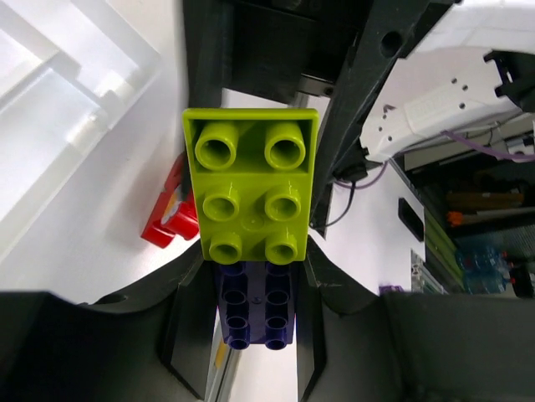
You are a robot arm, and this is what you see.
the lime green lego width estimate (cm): 3.1
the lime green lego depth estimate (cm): 8.4
